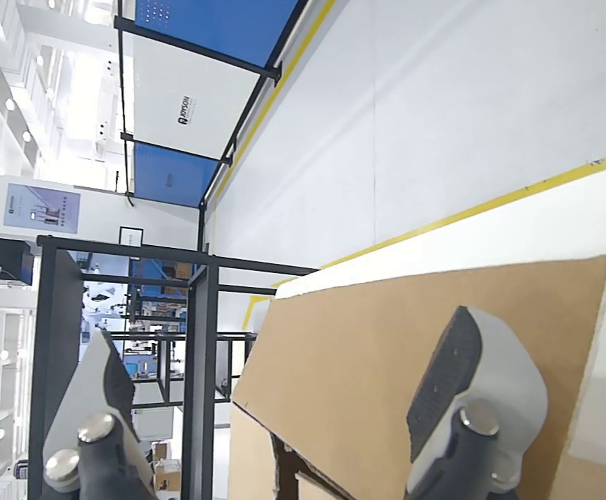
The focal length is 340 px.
Q: does the spot at <481, 434> sit closer to the lens than the spot at <489, 119> does
(Y/N)
A: Y
Q: Find which of the spot at <571, 47> and the spot at <454, 463> lies farther from the camera.
A: the spot at <571, 47>
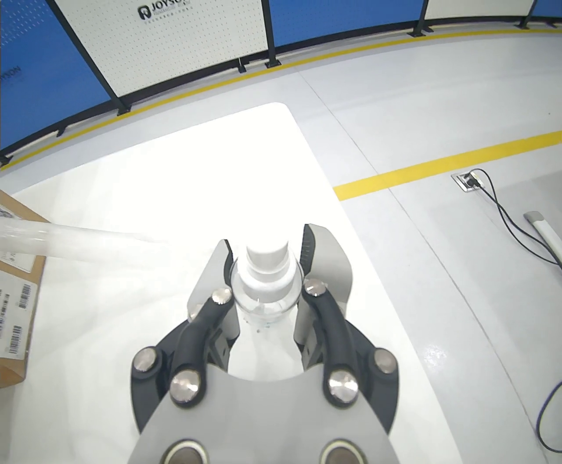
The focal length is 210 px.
Q: does the spot at <362, 160> sit closer to the lens than the spot at <298, 146> does
(Y/N)
A: N
Q: Find which of the spot at <235, 384> and the spot at <436, 288> lies farther from the camera.
A: the spot at <436, 288>
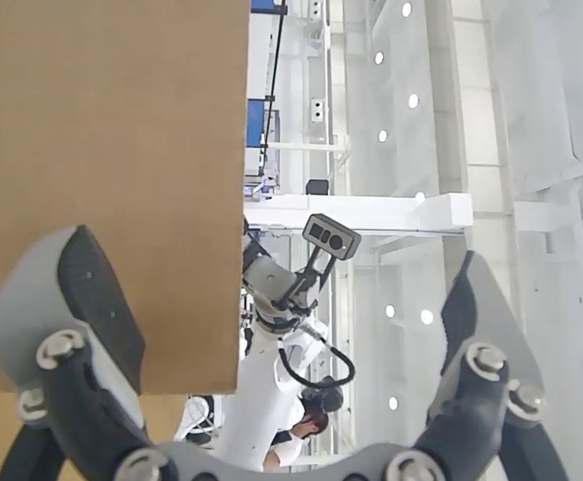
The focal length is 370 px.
Q: does the spot at <134, 361> sit closer to the lens than the spot at <339, 111> does
(Y/N)
A: Y
Q: Find which of the spot at <96, 333> and the spot at <43, 137> lies farther from the camera.
A: the spot at <43, 137>
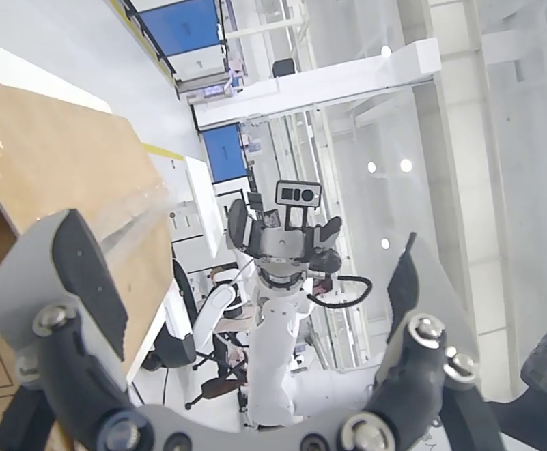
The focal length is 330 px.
Q: does the spot at <265, 107> sit closer to the lens than the spot at <454, 61> does
(Y/N)
A: N
Q: Find which of the spot at <138, 422> and the spot at <238, 0> lies farther from the camera.
A: the spot at <238, 0>
